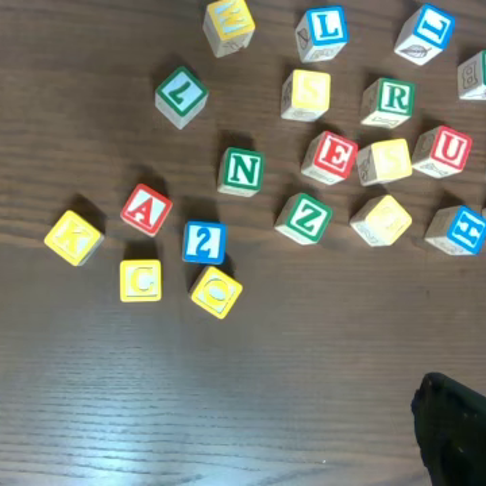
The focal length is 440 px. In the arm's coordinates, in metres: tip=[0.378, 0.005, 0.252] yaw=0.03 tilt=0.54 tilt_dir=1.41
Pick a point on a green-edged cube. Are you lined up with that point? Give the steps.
Green-edged cube: pixel (182, 93)
Spot straight below the gripper: (158, 309)
Offset right in the picture ≈ 0.014 m
Offset up in the picture ≈ 0.164 m
Picture right, in the arm's axes = (cos(yaw), sin(yaw)) = (cos(0.03), sin(0.03)) = (1.000, 0.030)
Picture up, in the arm's axes = (-sin(yaw), cos(yaw)) = (-0.030, 1.000)
Move = offset right · picture right + offset up · picture up = 0.014 · (1.000, 0.030) + 0.164 · (-0.030, 1.000) = (0.009, 0.164) m
Goal = tip + move = (0.378, 0.005) + (0.009, 0.164) = (0.387, 0.169) m
Distance to move = √(0.009² + 0.164²) = 0.164 m
Lined up (within 0.02 m)? 0.164 ≥ 0.02, so no
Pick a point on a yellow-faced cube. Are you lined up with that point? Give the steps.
Yellow-faced cube: pixel (74, 238)
Spot straight below the gripper: (158, 309)
Offset right in the picture ≈ -0.062 m
Offset up in the picture ≈ 0.053 m
Picture right, in the arm's axes = (cos(yaw), sin(yaw)) = (cos(0.03), sin(0.03)) = (1.000, 0.030)
Picture up, in the arm's axes = (-sin(yaw), cos(yaw)) = (-0.030, 1.000)
Move = offset right · picture right + offset up · picture up = -0.062 · (1.000, 0.030) + 0.053 · (-0.030, 1.000) = (-0.064, 0.051) m
Goal = tip + move = (0.378, 0.005) + (-0.064, 0.051) = (0.314, 0.056) m
Distance to move = √((-0.064)² + 0.051²) = 0.082 m
Lined up (within 0.02 m)? 0.082 ≥ 0.02, so no
